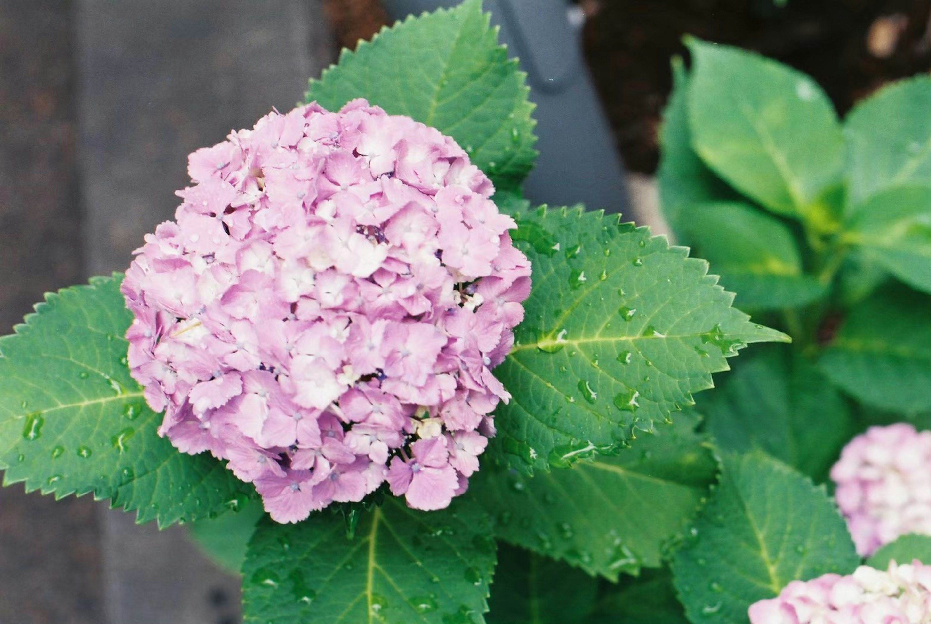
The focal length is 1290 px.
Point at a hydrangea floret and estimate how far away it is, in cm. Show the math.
Position in the image: (331, 308)
Opposite edges: (317, 509), (350, 103)
Size in the image = √((350 - 317)² + (509 - 103)²) = 407 px
Real size ≈ 15.5 cm
Distance = focal length × real size / size in the image = 1290 × 15.5 / 407 = 49.1 cm
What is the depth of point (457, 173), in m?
0.524
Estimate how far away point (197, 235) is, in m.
0.502
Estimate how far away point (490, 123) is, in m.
0.602
